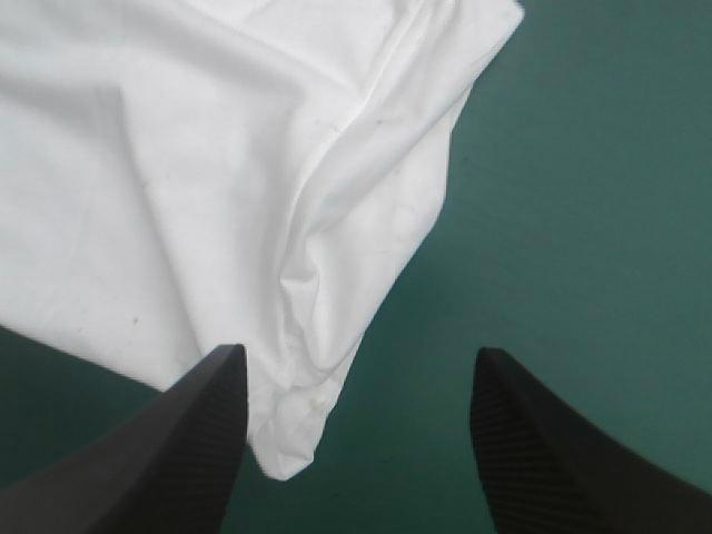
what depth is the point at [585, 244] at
~27.0 centimetres

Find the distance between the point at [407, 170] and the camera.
~26.9 centimetres

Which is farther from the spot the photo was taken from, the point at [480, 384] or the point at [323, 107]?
The point at [323, 107]

